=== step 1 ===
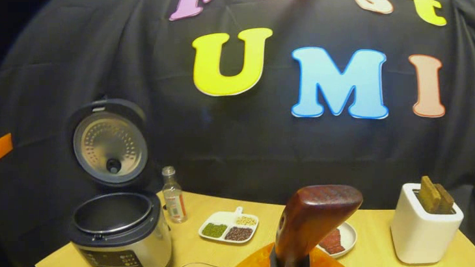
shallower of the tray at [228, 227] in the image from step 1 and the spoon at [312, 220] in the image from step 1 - the spoon
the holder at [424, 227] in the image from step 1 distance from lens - 25 cm
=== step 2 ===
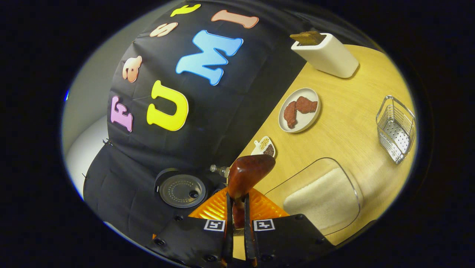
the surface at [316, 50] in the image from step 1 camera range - 75 cm
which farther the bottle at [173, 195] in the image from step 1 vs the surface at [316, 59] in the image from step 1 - the surface at [316, 59] in the image from step 1
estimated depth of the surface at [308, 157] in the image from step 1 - 78 cm
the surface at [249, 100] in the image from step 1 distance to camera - 83 cm
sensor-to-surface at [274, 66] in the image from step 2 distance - 58 cm
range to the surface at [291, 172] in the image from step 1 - 81 cm
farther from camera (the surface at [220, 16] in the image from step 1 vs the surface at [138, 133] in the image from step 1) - the surface at [220, 16] in the image from step 1
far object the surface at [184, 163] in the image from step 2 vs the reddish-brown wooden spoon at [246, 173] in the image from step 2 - the surface at [184, 163] in the image from step 2
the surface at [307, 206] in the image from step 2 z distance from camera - 22 cm
